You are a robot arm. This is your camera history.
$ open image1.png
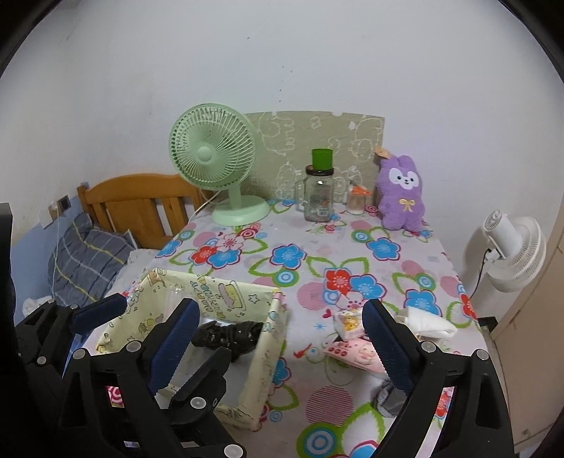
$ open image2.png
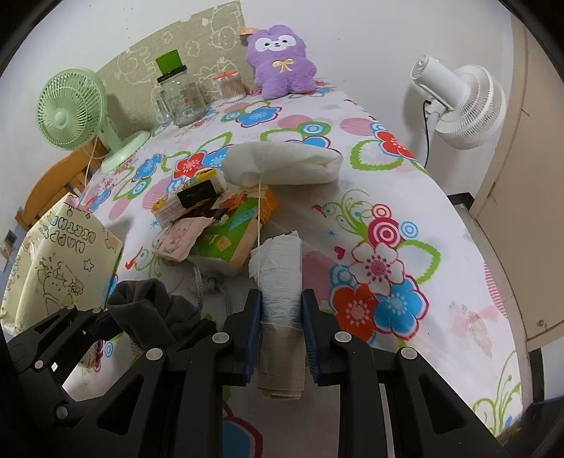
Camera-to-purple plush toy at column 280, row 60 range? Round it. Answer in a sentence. Looking through the camera, the purple plush toy at column 280, row 60 is about 33 cm away.
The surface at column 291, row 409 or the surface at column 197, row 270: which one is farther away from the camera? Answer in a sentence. Comparing the surface at column 291, row 409 with the surface at column 197, row 270, the object at greater depth is the surface at column 197, row 270.
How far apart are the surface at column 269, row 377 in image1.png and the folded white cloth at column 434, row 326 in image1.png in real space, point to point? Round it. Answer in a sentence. Going straight from the surface at column 269, row 377 in image1.png to the folded white cloth at column 434, row 326 in image1.png covers 22 cm.
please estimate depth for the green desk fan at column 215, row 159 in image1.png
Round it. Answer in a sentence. Looking through the camera, the green desk fan at column 215, row 159 in image1.png is about 43 cm away.
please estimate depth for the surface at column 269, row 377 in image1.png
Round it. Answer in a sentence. The z-distance from the camera to the surface at column 269, row 377 in image1.png is 20 cm.
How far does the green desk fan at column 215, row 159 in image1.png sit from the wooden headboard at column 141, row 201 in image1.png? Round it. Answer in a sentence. The segment joining the wooden headboard at column 141, row 201 in image1.png and the green desk fan at column 215, row 159 in image1.png has a length of 58 cm.
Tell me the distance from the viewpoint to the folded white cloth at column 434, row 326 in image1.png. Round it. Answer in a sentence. The z-distance from the camera to the folded white cloth at column 434, row 326 in image1.png is 22 cm.
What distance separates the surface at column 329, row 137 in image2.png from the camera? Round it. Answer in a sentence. The photo places the surface at column 329, row 137 in image2.png at a depth of 25 cm.
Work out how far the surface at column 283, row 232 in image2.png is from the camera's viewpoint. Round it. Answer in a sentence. The range from the camera to the surface at column 283, row 232 in image2.png is 17 cm.
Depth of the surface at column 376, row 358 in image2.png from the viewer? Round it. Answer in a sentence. Along the camera's viewing axis, the surface at column 376, row 358 in image2.png is 7 cm out.
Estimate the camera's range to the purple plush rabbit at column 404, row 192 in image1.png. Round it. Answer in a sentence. Along the camera's viewing axis, the purple plush rabbit at column 404, row 192 in image1.png is 48 cm out.
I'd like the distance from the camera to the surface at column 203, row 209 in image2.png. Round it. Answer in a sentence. The surface at column 203, row 209 in image2.png is at a depth of 19 cm.
